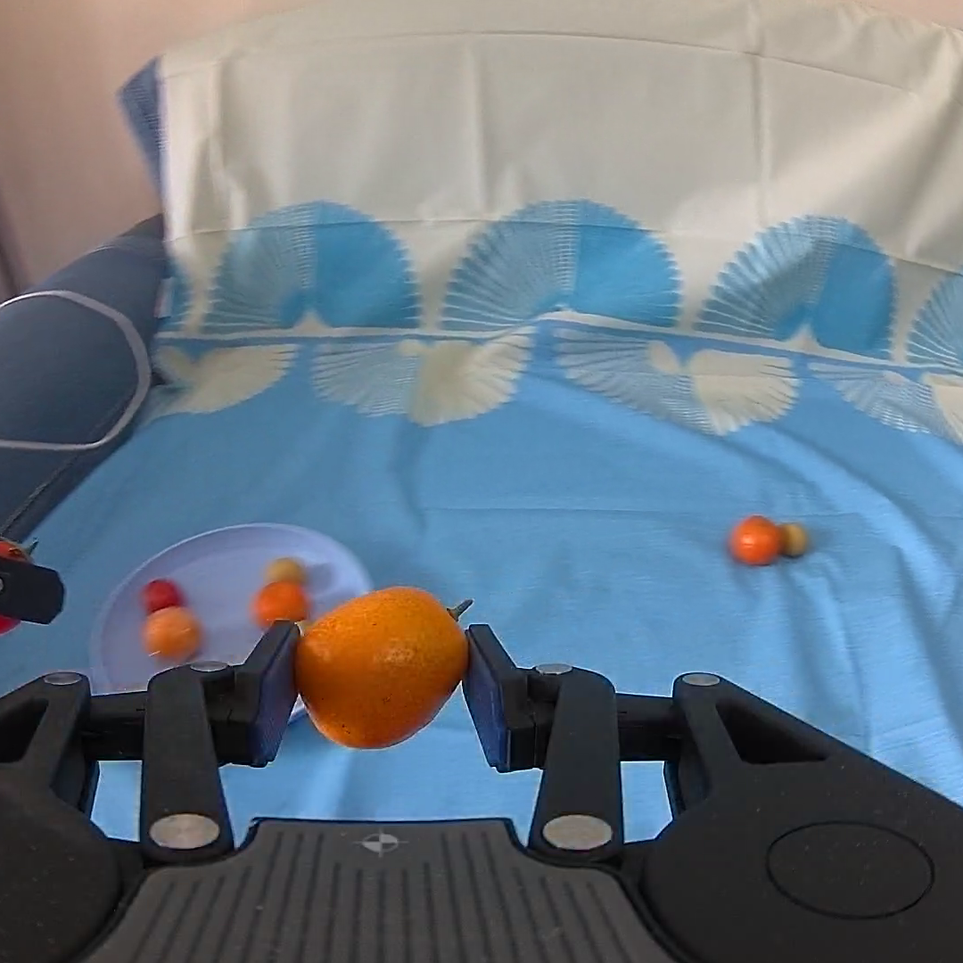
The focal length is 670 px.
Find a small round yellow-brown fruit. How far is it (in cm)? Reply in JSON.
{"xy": [793, 533], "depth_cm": 42.7}
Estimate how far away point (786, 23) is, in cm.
50.0
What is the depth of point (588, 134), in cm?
61.8
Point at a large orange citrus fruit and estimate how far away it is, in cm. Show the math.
Location: (377, 666)
Edge pixels: (308, 714), (453, 618)
Apparent size = sqrt((453 - 308)^2 + (714 - 618)^2) = 174 px
Actual size ≈ 3.3 cm
Distance from the camera = focal length * actual size / apparent size = 670 * 3.3 / 174 = 12.7 cm
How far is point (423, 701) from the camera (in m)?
0.119
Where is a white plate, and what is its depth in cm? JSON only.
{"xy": [218, 570], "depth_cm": 49.4}
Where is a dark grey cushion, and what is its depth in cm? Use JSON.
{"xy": [45, 368], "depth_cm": 59.1}
